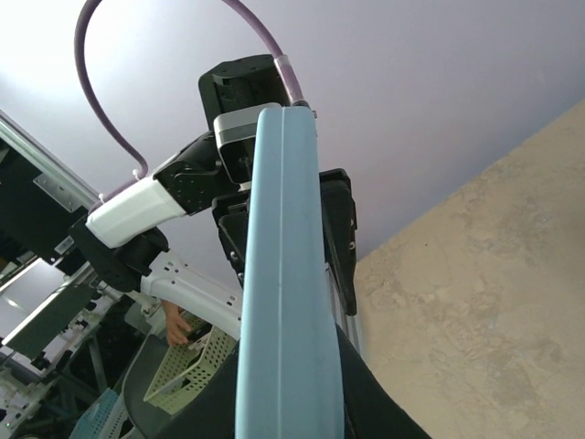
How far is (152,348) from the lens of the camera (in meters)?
1.078

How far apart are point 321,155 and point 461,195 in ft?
0.936

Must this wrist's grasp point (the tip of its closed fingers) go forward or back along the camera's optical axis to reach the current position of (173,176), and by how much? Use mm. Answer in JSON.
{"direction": "forward", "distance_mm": 254}

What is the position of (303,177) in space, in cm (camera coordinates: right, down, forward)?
(0.3, -1.0, 8.8)

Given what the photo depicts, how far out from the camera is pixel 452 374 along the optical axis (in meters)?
0.432

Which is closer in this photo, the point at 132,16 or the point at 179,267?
the point at 179,267

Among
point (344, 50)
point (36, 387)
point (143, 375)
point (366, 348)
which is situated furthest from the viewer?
point (36, 387)

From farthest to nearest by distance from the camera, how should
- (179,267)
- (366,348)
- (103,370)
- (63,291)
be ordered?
(103,370) → (63,291) → (366,348) → (179,267)

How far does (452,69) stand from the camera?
663 mm

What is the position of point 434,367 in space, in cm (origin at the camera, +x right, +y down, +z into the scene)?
(18.3, 19.2, 45.7)

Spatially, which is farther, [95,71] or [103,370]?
[103,370]

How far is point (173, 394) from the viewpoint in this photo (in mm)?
816

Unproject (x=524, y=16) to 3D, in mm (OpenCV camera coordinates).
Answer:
(407, -352, 622)

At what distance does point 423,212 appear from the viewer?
2.574 ft

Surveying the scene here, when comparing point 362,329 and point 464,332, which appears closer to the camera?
point 464,332

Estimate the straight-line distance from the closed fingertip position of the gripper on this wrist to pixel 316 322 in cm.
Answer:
3.6

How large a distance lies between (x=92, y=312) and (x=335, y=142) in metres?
3.354

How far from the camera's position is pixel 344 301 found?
0.658 ft

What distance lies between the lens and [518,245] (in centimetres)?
50.1

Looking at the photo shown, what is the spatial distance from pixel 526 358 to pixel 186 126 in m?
0.678

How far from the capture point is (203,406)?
0.188 feet

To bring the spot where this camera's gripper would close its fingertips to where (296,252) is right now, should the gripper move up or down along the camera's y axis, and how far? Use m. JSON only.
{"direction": "up", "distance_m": 0.026}

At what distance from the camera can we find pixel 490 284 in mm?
487

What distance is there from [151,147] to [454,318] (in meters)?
0.654

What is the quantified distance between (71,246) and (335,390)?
96.8 cm

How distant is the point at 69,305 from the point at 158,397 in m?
0.324

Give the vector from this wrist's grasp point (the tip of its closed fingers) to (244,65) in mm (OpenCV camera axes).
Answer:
(-40, -156, 192)
